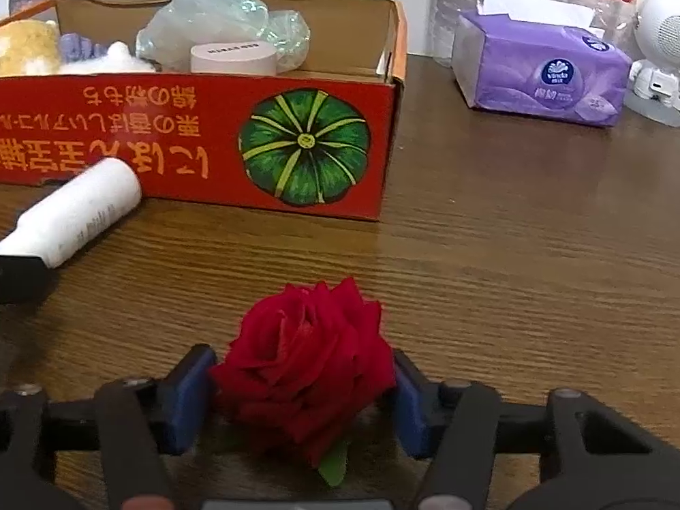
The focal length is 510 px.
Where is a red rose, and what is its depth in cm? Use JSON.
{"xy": [308, 373], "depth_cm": 11.9}
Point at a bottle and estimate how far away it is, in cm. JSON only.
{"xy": [73, 216], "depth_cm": 20.9}
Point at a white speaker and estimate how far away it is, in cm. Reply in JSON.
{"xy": [670, 56], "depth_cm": 38.1}
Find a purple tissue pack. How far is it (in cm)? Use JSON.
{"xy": [544, 69], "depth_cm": 34.5}
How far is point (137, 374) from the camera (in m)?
0.17
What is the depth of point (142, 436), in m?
0.07
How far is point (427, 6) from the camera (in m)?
0.49
